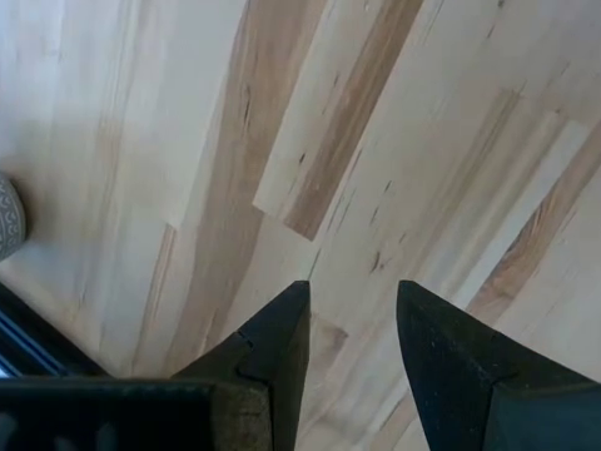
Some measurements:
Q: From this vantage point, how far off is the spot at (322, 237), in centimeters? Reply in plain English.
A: The depth of the spot at (322, 237) is 22.9 centimetres.
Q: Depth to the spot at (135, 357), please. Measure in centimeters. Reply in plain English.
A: Judging by eye, the spot at (135, 357) is 34.0 centimetres from the camera.
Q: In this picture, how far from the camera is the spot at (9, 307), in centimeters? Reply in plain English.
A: The depth of the spot at (9, 307) is 40.1 centimetres.
